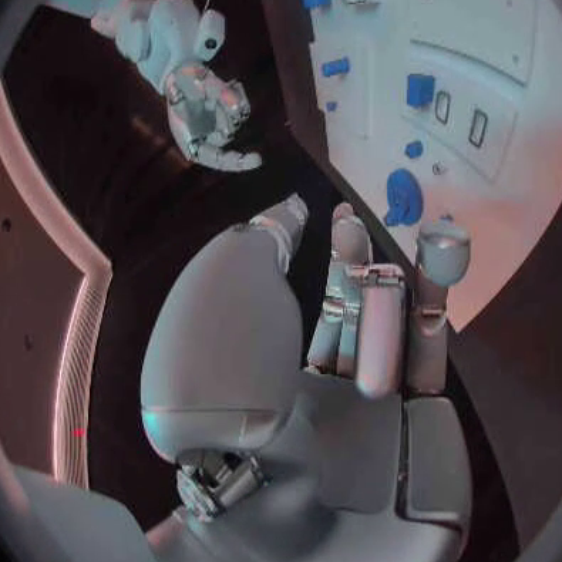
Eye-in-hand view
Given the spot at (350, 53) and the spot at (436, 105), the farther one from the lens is the spot at (350, 53).
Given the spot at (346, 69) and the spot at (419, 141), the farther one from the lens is the spot at (346, 69).
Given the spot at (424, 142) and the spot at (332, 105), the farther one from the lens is the spot at (332, 105).
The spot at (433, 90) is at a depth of 4 inches.
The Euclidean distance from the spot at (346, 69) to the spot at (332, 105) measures 3 inches.
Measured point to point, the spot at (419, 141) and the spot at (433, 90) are 2 inches apart.
